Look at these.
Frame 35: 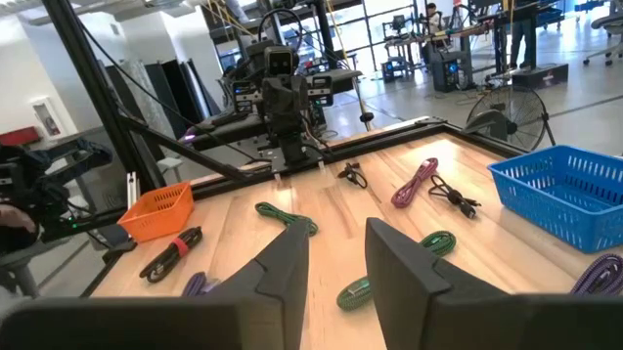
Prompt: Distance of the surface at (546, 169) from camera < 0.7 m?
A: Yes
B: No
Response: A

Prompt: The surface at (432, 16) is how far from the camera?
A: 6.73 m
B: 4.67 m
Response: B

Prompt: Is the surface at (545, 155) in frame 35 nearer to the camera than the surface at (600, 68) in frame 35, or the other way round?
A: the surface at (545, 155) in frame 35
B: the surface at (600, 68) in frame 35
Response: A

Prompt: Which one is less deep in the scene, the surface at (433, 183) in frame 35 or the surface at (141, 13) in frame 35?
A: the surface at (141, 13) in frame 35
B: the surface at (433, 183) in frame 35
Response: B

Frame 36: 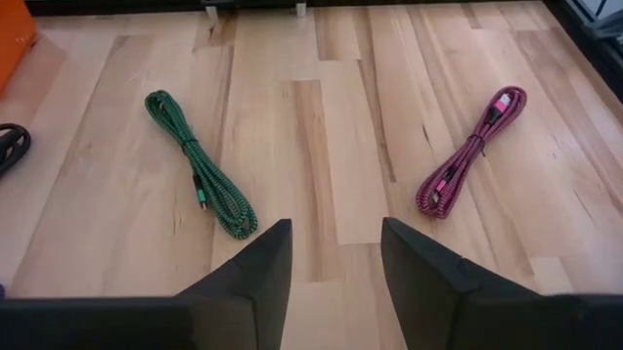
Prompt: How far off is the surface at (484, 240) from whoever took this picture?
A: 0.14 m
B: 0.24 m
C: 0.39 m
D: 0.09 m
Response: B

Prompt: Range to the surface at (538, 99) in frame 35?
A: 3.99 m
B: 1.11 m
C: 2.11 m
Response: C

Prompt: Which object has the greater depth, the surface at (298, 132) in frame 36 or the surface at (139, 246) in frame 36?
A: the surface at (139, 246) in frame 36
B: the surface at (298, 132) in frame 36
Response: B

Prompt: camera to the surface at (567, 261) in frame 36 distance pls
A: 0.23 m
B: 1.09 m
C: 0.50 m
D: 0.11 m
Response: A

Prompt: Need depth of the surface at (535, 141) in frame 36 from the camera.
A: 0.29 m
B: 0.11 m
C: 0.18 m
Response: A

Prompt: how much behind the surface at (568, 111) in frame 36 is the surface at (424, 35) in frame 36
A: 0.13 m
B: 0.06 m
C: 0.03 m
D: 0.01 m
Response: B

